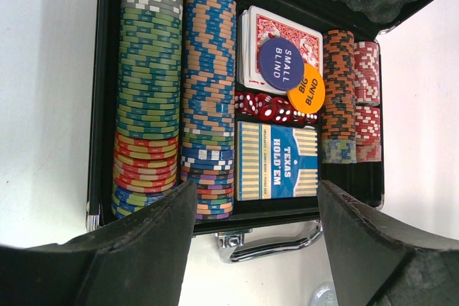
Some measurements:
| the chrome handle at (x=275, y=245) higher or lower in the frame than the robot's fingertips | lower |
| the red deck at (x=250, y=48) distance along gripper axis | 5.4 inches |
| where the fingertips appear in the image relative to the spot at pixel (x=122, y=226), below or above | above |
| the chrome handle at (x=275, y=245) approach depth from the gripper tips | 0.8 inches |
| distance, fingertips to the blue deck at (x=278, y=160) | 3.9 inches |
